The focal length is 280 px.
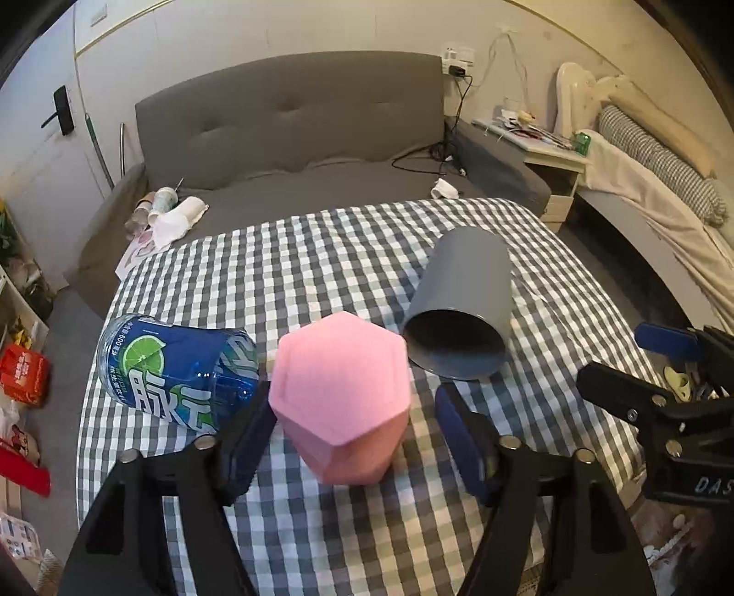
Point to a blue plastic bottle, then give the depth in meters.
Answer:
(179, 367), 0.129 meters

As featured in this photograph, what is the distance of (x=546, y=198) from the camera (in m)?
0.62

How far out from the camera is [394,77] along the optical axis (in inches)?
28.97

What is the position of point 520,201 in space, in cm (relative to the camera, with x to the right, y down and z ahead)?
(47.5, -32.4, 67.3)

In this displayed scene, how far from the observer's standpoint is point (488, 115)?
979mm

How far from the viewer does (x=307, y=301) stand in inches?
9.50

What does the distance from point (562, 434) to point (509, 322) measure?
4.06 inches

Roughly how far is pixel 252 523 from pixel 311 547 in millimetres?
39

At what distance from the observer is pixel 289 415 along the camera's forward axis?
0.277 ft

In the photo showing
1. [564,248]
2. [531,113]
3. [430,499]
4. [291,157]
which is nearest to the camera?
[430,499]

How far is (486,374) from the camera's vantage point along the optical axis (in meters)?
0.17

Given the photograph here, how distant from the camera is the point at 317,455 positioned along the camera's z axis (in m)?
0.10

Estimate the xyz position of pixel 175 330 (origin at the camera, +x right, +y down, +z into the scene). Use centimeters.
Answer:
(-10.9, 1.0, 14.5)

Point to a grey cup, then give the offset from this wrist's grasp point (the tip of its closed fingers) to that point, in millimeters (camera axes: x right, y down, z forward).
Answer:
(464, 307), offset (58, -38, 13)

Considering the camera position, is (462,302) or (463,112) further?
(463,112)

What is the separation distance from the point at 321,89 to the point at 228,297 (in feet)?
2.93

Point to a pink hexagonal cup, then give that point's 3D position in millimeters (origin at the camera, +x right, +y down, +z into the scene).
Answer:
(342, 404), at (-5, 29, 87)

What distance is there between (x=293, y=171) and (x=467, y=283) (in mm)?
951

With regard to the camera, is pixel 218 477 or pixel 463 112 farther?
pixel 463 112

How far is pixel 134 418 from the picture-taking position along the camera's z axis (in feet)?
0.54
